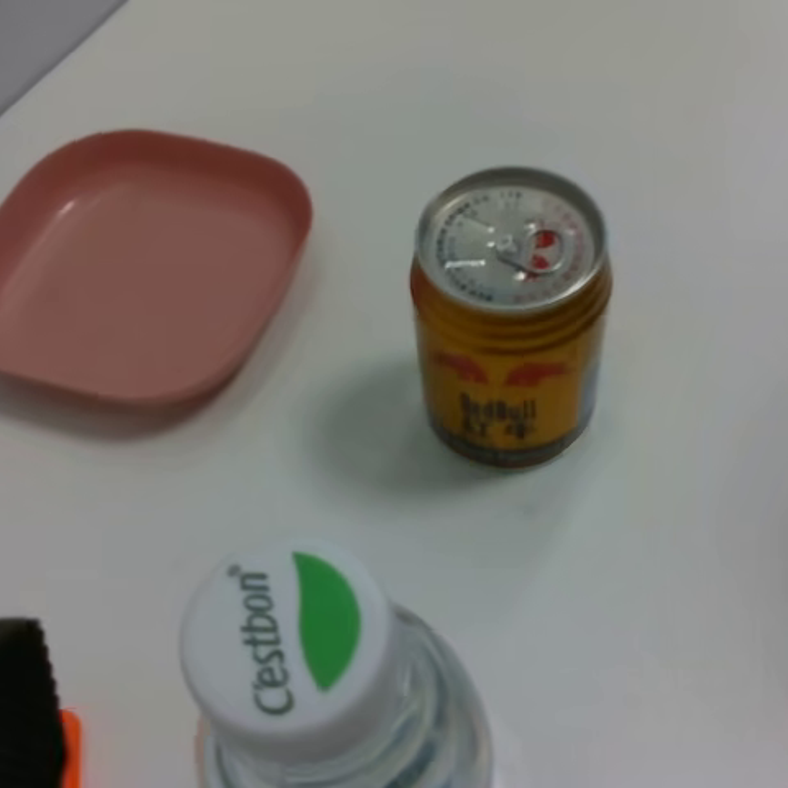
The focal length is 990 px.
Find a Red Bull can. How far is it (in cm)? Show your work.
Pixel: (514, 320)
Edge pixels: (414, 318), (603, 318)
Span in the image = 603 - 414 = 189 px
Actual span ≈ 5.5 cm
Distance = focal length · actual span / span in the image = 990 · 5.5 / 189 = 28.8 cm
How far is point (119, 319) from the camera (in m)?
0.399
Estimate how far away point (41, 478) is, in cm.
35.3
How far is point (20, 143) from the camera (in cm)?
47.0
